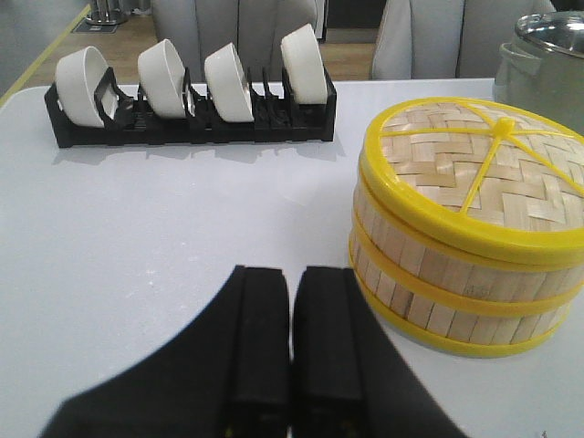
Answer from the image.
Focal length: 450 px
farther from viewpoint point (162, 322) vs point (346, 189)	Point (346, 189)
point (36, 422) depth estimate	13.3 inches
distance camera to point (11, 240)	19.4 inches
3D distance between point (11, 240) and point (36, 422)	9.0 inches
point (162, 322) ↔ point (72, 204) distance	8.9 inches
shallower of point (72, 204) and point (560, 398)	Point (560, 398)
